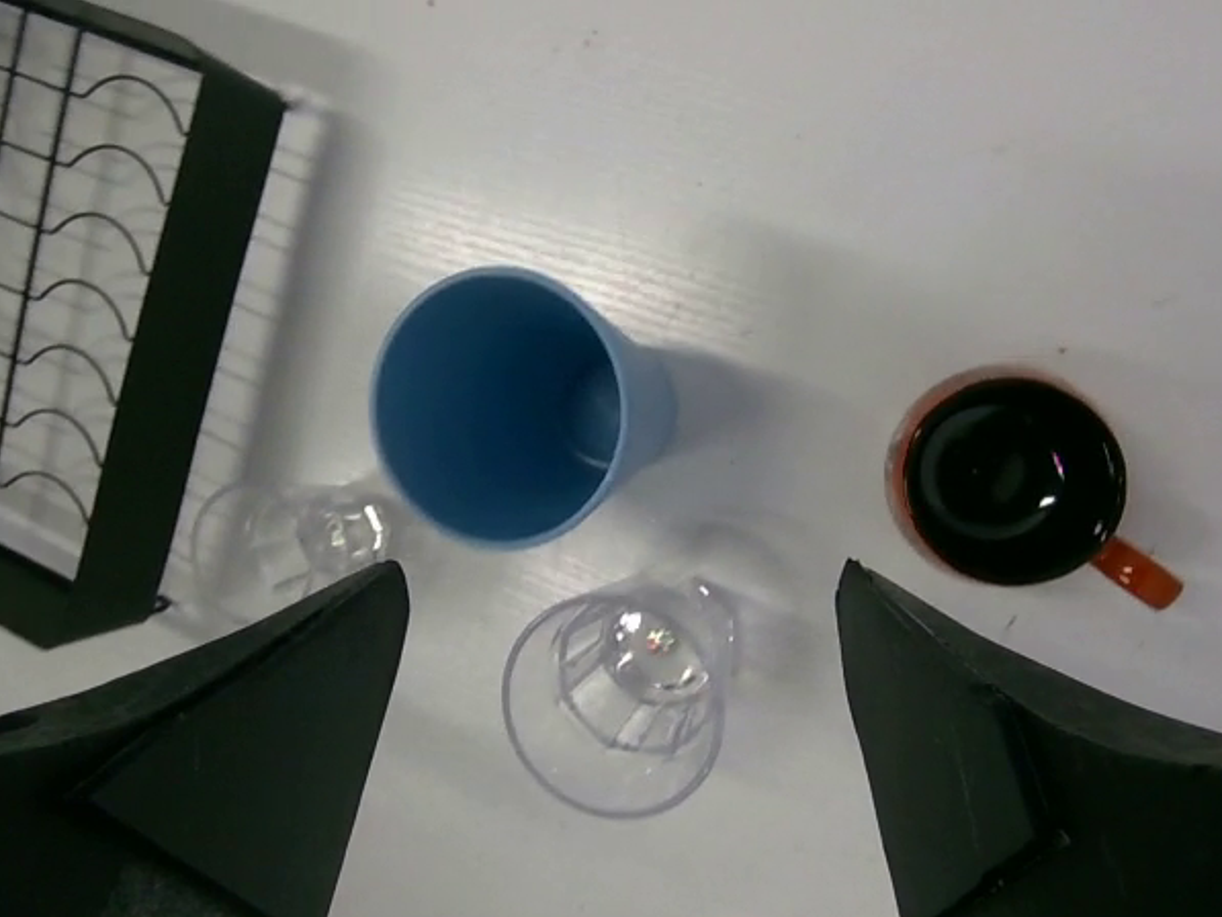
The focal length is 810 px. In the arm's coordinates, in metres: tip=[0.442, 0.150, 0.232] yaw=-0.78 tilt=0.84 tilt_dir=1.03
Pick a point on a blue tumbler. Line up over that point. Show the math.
Blue tumbler: at (518, 408)
Where the gripper would land: (763, 495)
Offset right in the picture ≈ -0.097 m
Offset up in the picture ≈ 0.038 m
Picture right, in the arm's axes = (cos(yaw), sin(yaw)) = (cos(-0.78), sin(-0.78)) = (0.711, -0.703)
Picture up, in the arm's axes = (-sin(yaw), cos(yaw)) = (0.703, 0.711)
Move = offset right × picture right + offset up × picture up = -0.097 × (0.711, -0.703) + 0.038 × (0.703, 0.711) = (-0.042, 0.095) m
Target = tip + move = (0.442, 0.150) + (-0.042, 0.095) = (0.400, 0.245) m
Length of the move = √((-0.042)² + 0.095²) = 0.104 m
Already lined up (within 0.02 m)? 0.104 ≥ 0.02, so no
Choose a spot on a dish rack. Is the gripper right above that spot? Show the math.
Dish rack: at (123, 146)
Where the gripper would land: (763, 495)
Offset right in the picture ≈ -0.338 m
Offset up in the picture ≈ 0.181 m
Picture right, in the arm's axes = (cos(yaw), sin(yaw)) = (cos(-0.78), sin(-0.78)) = (0.711, -0.703)
Picture up, in the arm's axes = (-sin(yaw), cos(yaw)) = (0.703, 0.711)
Move = offset right × picture right + offset up × picture up = -0.338 × (0.711, -0.703) + 0.181 × (0.703, 0.711) = (-0.113, 0.366) m
Target = tip + move = (0.442, 0.150) + (-0.113, 0.366) = (0.329, 0.516) m
Length of the move = √((-0.113)² + 0.366²) = 0.383 m
Lined up (within 0.02 m)? 0.383 ≥ 0.02, so no
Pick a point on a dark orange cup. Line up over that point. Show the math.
Dark orange cup: at (1006, 469)
Where the gripper would land: (763, 495)
Offset right in the picture ≈ 0.098 m
Offset up in the picture ≈ 0.014 m
Picture right, in the arm's axes = (cos(yaw), sin(yaw)) = (cos(-0.78), sin(-0.78)) = (0.711, -0.703)
Picture up, in the arm's axes = (-sin(yaw), cos(yaw)) = (0.703, 0.711)
Move = offset right × picture right + offset up × picture up = 0.098 × (0.711, -0.703) + 0.014 × (0.703, 0.711) = (0.080, -0.059) m
Target = tip + move = (0.442, 0.150) + (0.080, -0.059) = (0.522, 0.091) m
Length of the move = √(0.080² + (-0.059)²) = 0.099 m
Already lined up (within 0.02 m)? 0.099 ≥ 0.02, so no
